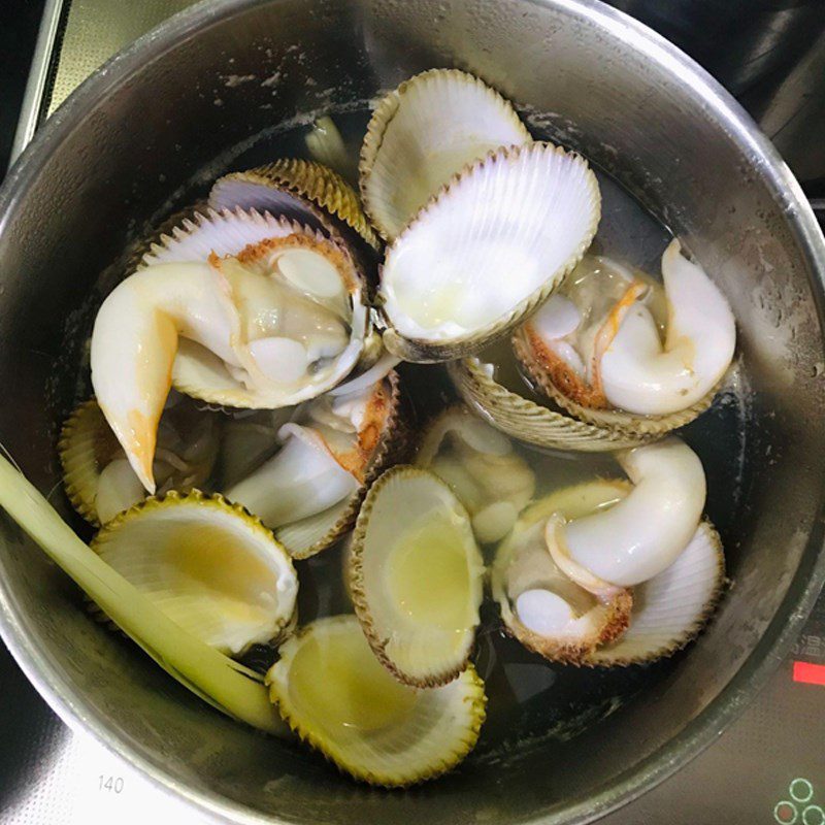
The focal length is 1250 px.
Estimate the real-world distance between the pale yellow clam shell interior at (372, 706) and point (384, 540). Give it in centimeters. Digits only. 4.2
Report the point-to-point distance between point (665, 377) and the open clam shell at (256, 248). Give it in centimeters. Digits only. 11.1
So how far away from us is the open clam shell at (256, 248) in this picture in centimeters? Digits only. 32.5
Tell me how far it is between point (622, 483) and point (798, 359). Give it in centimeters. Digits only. 5.5
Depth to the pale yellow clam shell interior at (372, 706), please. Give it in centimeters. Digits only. 31.8
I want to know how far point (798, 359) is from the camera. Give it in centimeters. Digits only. 31.7
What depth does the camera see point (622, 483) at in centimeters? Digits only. 33.1
